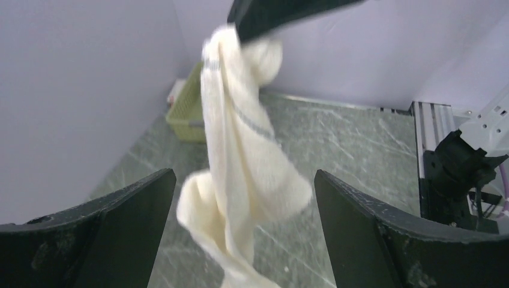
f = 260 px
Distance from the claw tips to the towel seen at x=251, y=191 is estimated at 3 cm.
